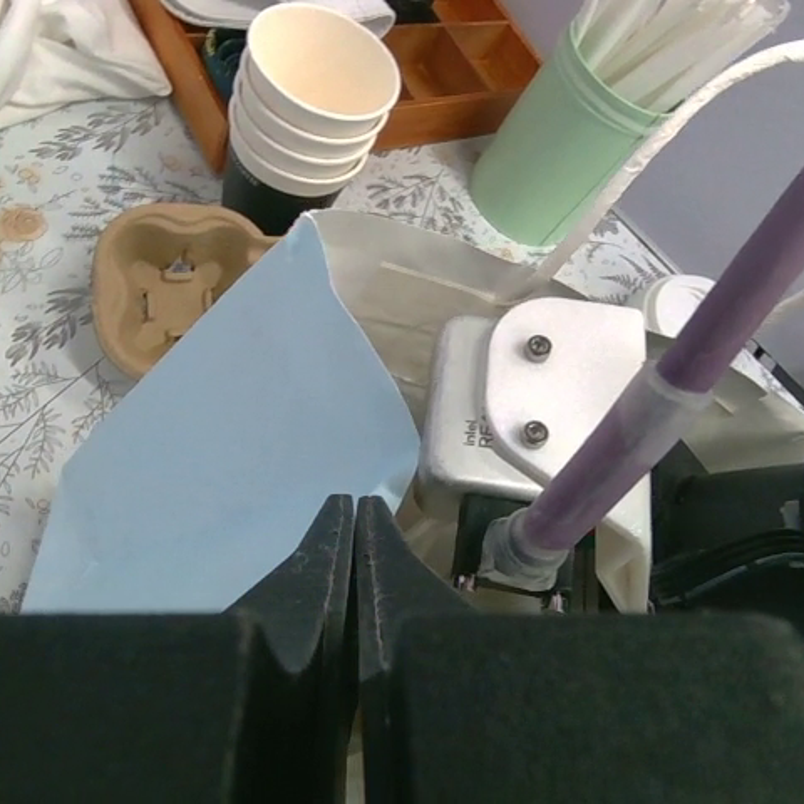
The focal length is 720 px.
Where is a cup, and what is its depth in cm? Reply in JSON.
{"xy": [270, 193], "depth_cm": 44.0}
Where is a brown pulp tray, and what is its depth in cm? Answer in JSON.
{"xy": [176, 250], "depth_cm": 44.0}
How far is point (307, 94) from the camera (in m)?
0.40
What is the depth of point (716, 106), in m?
0.66
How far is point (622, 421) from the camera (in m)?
0.10
